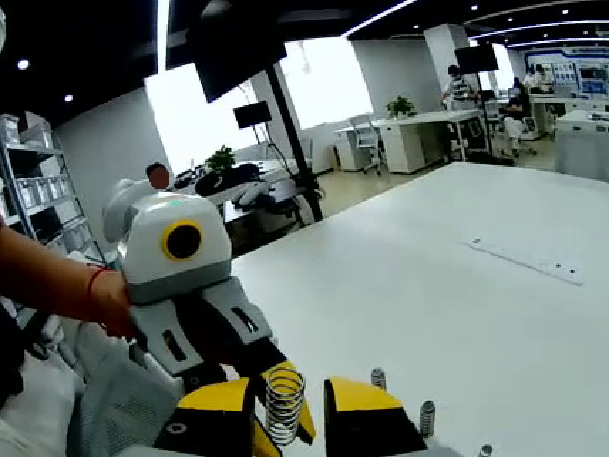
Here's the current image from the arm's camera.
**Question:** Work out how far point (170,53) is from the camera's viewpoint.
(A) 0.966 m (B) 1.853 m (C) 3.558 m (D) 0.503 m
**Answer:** C

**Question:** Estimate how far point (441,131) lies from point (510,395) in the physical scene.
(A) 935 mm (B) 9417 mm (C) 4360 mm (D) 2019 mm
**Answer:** C

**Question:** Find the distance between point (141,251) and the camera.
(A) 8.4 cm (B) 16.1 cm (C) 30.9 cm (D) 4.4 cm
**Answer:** B

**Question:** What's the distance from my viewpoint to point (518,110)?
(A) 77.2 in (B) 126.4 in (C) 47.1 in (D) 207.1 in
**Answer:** B

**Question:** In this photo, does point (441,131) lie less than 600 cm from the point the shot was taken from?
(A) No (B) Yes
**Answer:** B

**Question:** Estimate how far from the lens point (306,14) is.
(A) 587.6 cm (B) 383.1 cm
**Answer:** B

